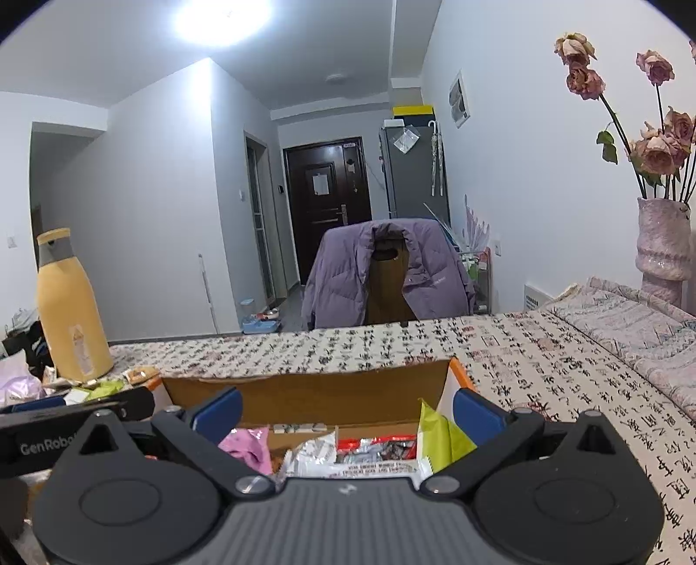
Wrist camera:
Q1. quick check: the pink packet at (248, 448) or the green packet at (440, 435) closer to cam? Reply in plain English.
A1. Out of the pink packet at (248, 448) and the green packet at (440, 435), closest to the camera is the green packet.

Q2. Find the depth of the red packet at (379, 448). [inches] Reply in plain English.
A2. The distance from the camera to the red packet at (379, 448) is 8.3 in.

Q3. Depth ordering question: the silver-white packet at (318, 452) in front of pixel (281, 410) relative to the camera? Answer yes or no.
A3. Yes.

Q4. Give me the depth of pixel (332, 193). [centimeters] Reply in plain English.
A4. The range from the camera to pixel (332, 193) is 445.8 cm.

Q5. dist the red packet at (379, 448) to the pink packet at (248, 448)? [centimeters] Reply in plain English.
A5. A straight line from the red packet at (379, 448) to the pink packet at (248, 448) would be 10.6 cm long.

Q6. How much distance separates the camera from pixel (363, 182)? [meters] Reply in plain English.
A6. Pixel (363, 182) has a depth from the camera of 4.387 m.

